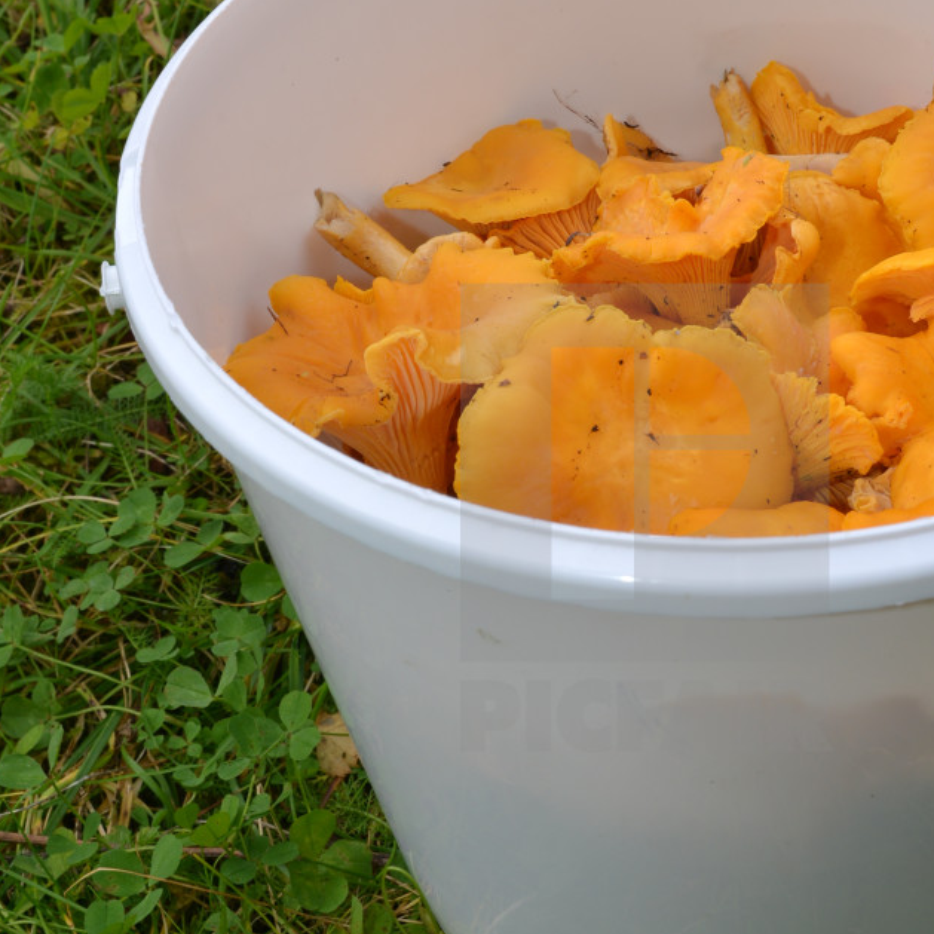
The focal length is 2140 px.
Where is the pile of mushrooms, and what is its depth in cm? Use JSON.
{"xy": [753, 308], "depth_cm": 50.3}
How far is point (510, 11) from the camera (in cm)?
58.4
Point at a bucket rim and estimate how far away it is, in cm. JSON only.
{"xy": [762, 562], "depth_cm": 36.2}
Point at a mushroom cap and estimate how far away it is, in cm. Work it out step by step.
Location: (625, 425)
Edge pixels: (459, 428), (783, 422)
Apparent size = √((783 − 459)² + (428 − 422)²) = 324 px
Physical size ≈ 6.7 cm
Distance = focal length × physical size / apparent size = 2140 × 6.7 / 324 = 44.3 cm
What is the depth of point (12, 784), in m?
0.59
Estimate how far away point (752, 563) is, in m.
0.36
